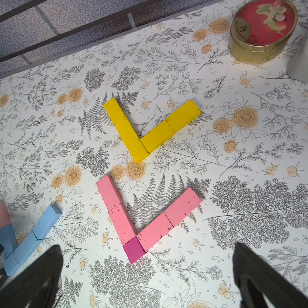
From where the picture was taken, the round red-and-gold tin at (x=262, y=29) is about 0.308 m away.
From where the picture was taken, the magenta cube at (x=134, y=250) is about 0.289 m away.
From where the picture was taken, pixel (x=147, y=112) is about 0.369 m away.
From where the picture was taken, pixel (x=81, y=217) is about 0.345 m away.
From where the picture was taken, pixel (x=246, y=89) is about 0.330 m away.
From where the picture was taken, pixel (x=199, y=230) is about 0.287 m away.
